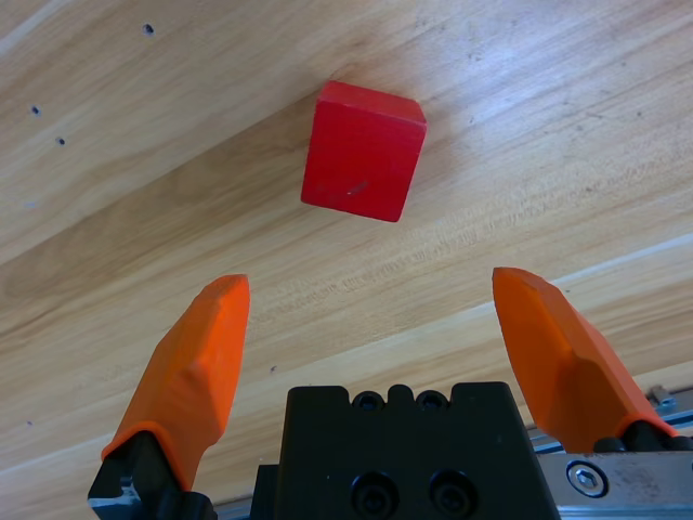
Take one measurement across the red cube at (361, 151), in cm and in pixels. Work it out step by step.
True size: about 3.9 cm
Edge pixels: (310, 140), (416, 163)
Size in the image = sqrt((416 - 310)^2 + (163 - 140)^2) = 108 px
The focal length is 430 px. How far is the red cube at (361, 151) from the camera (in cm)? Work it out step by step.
Distance from the camera = focal length * true size / size in the image = 430 * 3.9 / 108 = 15.5 cm
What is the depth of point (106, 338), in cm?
26.7
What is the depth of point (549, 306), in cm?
11.0
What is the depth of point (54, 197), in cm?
21.6
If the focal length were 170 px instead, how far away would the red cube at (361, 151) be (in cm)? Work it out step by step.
Distance from the camera = focal length * true size / size in the image = 170 * 3.9 / 108 = 6.1 cm
